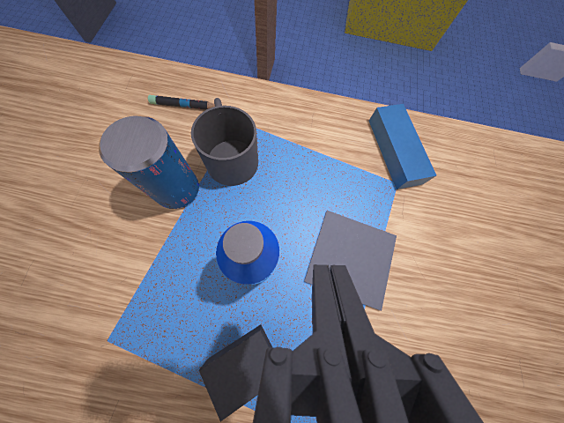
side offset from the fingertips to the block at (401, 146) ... right: 15 cm
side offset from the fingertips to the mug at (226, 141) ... left: 13 cm
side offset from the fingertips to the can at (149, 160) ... left: 16 cm
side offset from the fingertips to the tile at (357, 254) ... right: 8 cm
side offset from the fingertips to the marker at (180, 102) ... left: 21 cm
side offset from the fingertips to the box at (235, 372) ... left: 7 cm
